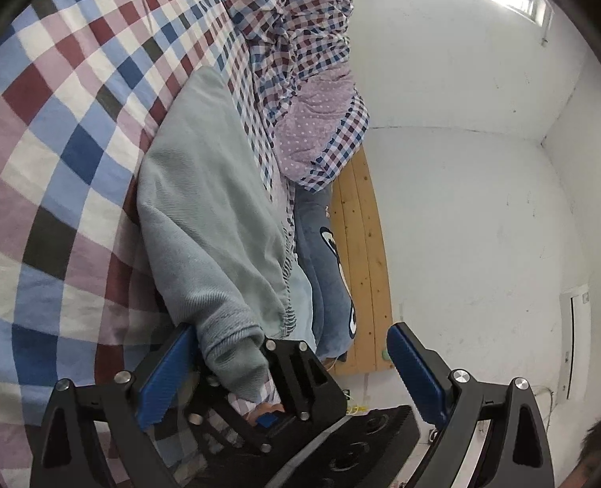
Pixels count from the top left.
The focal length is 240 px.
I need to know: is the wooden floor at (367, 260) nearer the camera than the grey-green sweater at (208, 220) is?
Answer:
no
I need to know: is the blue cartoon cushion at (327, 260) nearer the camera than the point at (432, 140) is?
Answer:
yes
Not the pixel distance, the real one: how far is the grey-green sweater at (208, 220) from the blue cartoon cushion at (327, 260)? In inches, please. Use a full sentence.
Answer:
The blue cartoon cushion at (327, 260) lies at a distance from the grey-green sweater at (208, 220) of about 30.5 inches.
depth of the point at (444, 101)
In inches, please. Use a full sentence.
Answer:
From the lens, the point at (444, 101) is about 48.3 inches away.
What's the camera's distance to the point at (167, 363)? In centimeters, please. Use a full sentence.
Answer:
The point at (167, 363) is at a depth of 7.8 centimeters.
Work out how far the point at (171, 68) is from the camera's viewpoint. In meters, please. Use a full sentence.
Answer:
The z-distance from the camera to the point at (171, 68) is 0.170 meters.
